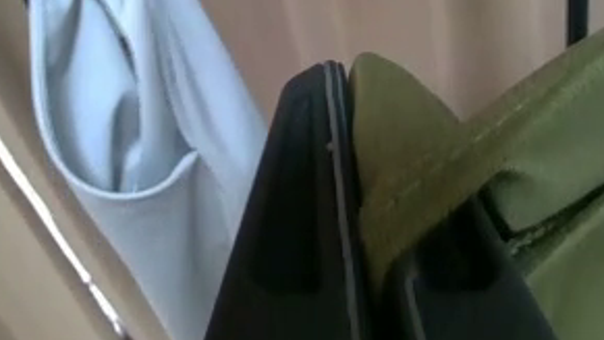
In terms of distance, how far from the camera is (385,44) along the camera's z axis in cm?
95.2

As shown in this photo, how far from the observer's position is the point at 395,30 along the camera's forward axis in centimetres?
94.6

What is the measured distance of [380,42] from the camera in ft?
3.112

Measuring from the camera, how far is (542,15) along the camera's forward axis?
3.450 feet

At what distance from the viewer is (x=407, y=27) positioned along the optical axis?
37.52 inches

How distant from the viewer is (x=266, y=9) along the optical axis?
83.8 cm

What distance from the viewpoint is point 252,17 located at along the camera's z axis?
2.745 ft
